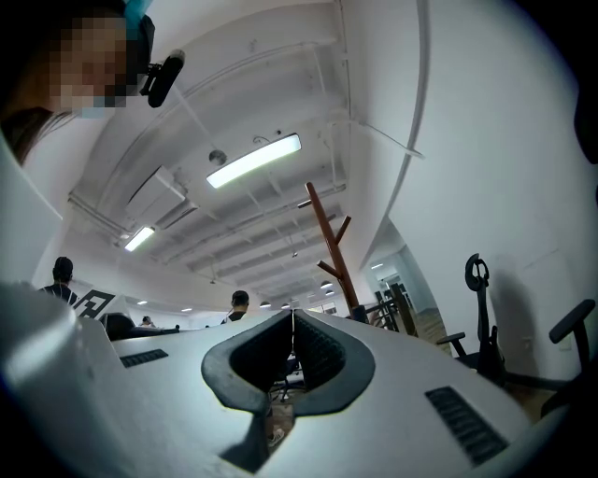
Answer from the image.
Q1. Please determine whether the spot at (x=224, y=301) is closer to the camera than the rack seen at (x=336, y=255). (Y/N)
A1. N.

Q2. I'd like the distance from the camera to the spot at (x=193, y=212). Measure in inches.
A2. Approx. 97.6 in.

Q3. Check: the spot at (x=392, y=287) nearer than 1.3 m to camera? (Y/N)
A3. N.

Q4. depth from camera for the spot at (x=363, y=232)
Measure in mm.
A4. Approx. 2834 mm.

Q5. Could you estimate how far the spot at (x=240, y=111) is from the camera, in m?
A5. Approx. 1.333 m.

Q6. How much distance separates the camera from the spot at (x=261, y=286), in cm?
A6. Approx. 538.2 cm.

